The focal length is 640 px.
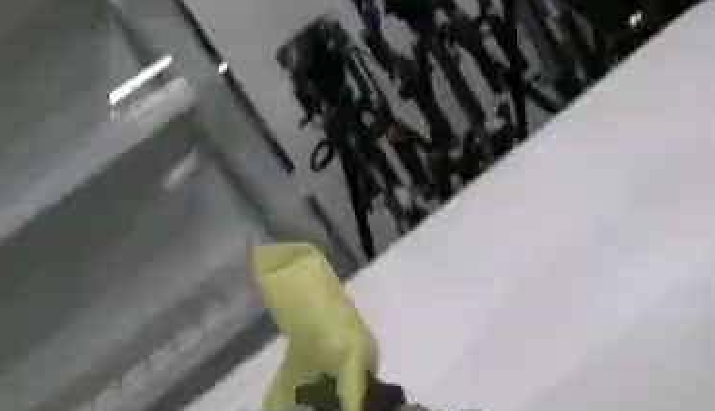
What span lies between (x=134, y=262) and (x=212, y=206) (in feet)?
0.701

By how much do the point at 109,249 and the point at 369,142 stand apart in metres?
0.614

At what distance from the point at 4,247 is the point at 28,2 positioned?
496 mm

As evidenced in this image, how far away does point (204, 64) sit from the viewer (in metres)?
1.013

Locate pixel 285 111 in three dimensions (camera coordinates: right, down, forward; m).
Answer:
(-0.185, -0.237, 1.626)

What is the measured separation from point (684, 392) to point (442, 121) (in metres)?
1.115

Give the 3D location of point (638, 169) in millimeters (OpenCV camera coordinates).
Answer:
(218, -27, 519)

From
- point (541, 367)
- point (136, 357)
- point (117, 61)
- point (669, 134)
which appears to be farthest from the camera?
point (117, 61)

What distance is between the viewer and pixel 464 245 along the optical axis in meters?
0.585

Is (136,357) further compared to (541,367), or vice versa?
(136,357)

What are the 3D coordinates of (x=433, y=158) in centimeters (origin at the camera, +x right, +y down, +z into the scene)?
(15.5, -9.9, 137.4)

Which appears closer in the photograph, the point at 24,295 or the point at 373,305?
the point at 373,305

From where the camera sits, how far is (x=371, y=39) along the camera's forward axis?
51.67 inches

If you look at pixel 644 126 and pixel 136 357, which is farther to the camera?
pixel 136 357

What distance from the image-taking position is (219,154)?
4.716 ft

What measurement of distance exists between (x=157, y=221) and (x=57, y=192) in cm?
38.0

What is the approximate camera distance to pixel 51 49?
1.351 m

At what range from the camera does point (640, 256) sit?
41.4 cm

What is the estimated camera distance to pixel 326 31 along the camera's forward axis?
1.181 metres

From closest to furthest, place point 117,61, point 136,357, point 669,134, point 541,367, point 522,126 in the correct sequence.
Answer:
point 541,367 < point 669,134 < point 136,357 < point 117,61 < point 522,126

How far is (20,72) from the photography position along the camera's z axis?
1.330 m

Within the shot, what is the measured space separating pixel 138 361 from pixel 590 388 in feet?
3.320

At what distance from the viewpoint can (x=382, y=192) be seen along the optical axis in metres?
1.296
